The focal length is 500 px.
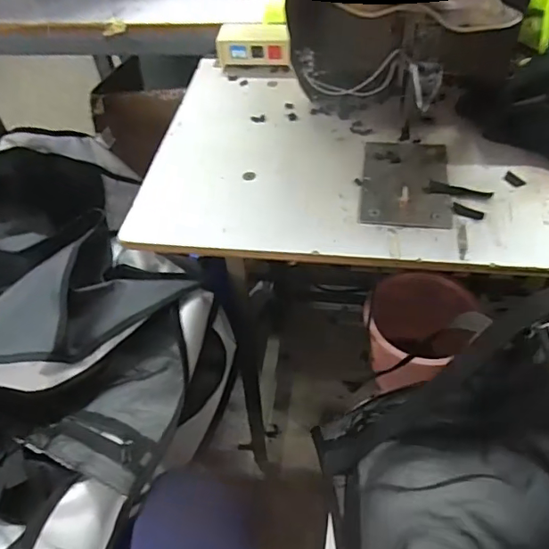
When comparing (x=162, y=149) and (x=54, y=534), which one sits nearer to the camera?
(x=54, y=534)

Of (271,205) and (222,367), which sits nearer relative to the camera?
(271,205)

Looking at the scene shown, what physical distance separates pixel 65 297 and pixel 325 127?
0.401m

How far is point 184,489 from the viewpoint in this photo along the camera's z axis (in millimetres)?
617

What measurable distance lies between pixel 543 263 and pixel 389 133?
9.66 inches

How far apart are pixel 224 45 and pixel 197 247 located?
0.368m

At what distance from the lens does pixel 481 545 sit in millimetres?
325

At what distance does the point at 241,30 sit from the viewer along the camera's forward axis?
28.20 inches

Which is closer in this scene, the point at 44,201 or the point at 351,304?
the point at 44,201

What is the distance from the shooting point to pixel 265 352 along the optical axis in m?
1.075

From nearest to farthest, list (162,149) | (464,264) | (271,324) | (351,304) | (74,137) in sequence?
(464,264) < (162,149) < (74,137) < (271,324) < (351,304)

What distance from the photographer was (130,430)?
567 mm

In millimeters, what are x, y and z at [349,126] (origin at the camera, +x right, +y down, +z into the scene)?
(95, -187, 633)

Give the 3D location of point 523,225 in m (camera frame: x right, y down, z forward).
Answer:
(0.250, -0.049, 0.504)

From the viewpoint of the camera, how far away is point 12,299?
682 millimetres

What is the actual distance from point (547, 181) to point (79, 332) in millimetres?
597

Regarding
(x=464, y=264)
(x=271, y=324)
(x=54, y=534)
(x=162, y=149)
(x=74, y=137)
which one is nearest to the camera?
(x=464, y=264)

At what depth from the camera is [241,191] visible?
574mm

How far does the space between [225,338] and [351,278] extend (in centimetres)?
62.8

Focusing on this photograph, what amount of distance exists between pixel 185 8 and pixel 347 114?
0.319 metres

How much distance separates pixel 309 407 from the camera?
1.121 m

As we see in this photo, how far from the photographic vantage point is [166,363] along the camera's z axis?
644 mm

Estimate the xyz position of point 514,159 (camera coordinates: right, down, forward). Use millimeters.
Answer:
(274, -132, 574)
